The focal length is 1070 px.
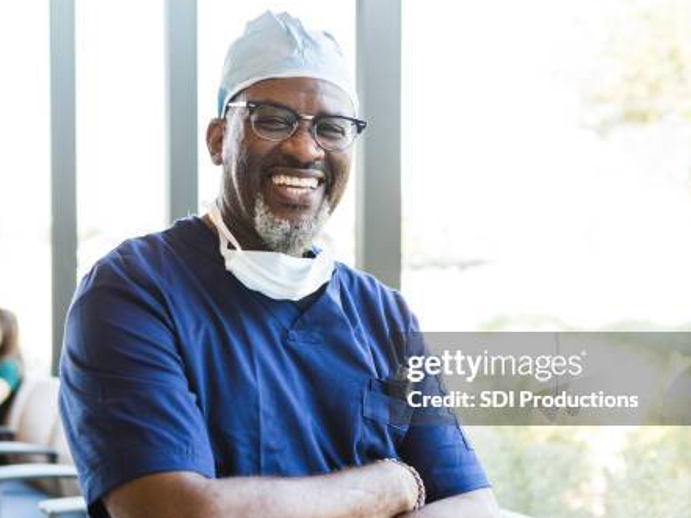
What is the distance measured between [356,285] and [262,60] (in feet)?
1.14

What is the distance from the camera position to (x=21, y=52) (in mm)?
7054

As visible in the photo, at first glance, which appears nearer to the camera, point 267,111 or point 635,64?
point 267,111

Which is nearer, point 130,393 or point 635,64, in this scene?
point 130,393

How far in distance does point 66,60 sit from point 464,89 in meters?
2.87

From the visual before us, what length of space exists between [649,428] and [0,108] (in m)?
5.79

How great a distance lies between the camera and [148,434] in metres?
1.28

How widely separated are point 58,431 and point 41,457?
1.15 ft

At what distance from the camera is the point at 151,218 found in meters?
5.47

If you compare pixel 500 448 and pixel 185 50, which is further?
pixel 185 50

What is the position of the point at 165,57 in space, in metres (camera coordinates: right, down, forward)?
(-0.70, -0.78, 4.14)

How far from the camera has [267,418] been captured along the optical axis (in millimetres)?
1367

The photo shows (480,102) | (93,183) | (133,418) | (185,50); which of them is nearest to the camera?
(133,418)

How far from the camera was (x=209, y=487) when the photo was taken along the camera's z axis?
1.28 meters

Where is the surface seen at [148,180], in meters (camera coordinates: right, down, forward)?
(-0.99, -0.39, 5.37)

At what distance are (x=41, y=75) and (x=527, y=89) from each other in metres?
3.94

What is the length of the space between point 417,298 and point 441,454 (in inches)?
62.0

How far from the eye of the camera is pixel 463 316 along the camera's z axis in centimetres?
302

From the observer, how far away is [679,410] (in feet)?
7.33

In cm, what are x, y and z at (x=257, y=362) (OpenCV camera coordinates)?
(-11, 13, 139)

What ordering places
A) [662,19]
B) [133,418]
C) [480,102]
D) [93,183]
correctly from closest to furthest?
[133,418], [662,19], [480,102], [93,183]

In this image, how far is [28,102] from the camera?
6.83 metres

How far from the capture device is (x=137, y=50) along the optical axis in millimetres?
5378
